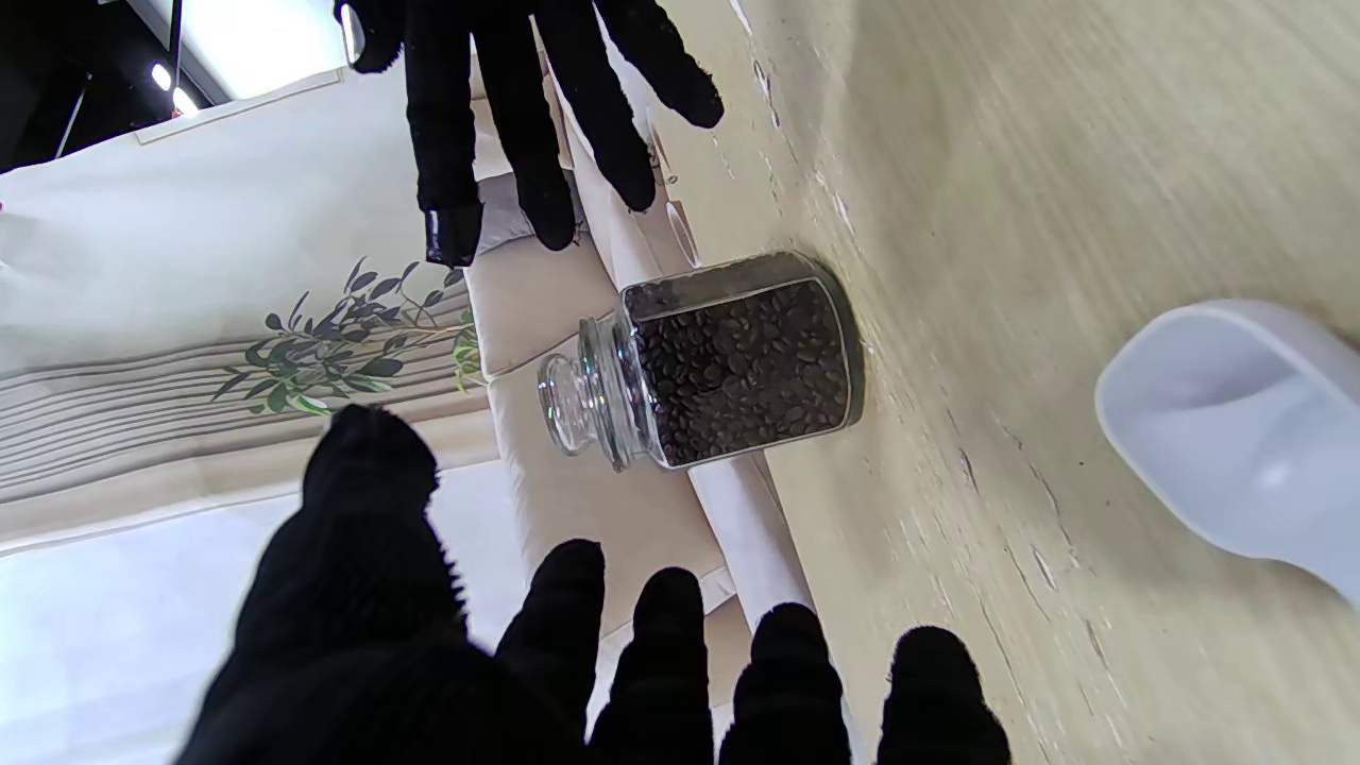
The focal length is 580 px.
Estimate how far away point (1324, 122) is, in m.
0.096
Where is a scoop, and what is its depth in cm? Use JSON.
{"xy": [1242, 425], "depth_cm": 10.7}
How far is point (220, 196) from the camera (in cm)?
92.1
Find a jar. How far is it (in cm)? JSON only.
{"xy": [732, 361], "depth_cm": 31.0}
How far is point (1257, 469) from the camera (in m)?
0.106
